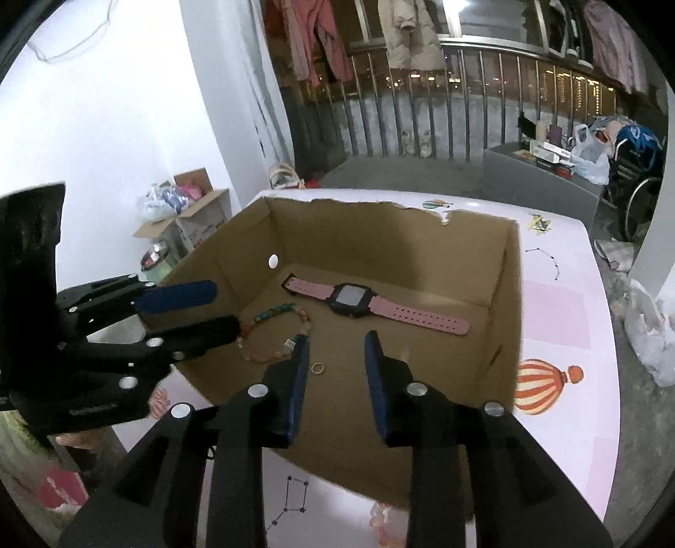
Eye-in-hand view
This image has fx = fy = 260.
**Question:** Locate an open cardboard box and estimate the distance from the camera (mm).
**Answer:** (511,304), 139 mm

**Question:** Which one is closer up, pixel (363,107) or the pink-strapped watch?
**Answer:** The pink-strapped watch

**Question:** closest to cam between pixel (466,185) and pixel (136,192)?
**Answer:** Pixel (136,192)

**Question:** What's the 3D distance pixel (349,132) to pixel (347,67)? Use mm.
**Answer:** 696 mm

